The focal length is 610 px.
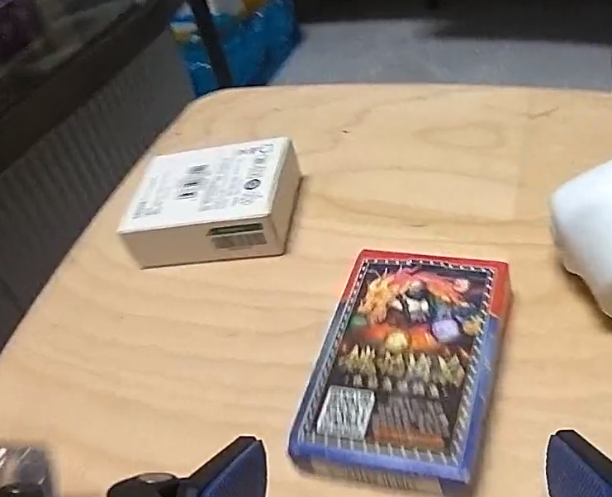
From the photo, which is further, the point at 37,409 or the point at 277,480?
the point at 37,409

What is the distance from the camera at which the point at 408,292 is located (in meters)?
0.218

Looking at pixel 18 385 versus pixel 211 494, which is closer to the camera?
pixel 211 494

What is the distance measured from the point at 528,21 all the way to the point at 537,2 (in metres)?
0.110

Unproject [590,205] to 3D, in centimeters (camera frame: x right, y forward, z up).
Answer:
(9.7, 19.6, 1.6)

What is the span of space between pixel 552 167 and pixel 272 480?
19.4 cm

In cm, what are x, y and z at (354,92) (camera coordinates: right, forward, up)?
(2.8, 37.3, 9.6)

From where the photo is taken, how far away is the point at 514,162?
0.288 meters

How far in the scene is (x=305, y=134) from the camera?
1.151 ft

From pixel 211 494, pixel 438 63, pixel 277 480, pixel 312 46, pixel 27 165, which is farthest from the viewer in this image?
pixel 312 46

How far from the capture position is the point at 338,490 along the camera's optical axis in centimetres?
18.9

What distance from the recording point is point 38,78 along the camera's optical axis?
400mm

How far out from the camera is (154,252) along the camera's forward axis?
0.950 ft

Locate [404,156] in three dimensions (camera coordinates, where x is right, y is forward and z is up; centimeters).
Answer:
(4.9, 31.1, 4.7)

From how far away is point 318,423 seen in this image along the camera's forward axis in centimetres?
18.9

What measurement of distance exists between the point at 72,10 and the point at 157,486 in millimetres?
521

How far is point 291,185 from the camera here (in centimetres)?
29.7

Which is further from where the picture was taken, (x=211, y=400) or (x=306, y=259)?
(x=306, y=259)

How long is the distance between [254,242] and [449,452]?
139 mm

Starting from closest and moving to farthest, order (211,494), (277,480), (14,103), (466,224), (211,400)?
(211,494) < (277,480) < (211,400) < (466,224) < (14,103)

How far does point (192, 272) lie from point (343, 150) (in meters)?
0.105

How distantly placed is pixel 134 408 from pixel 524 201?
191 mm

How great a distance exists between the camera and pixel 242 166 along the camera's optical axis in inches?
11.50
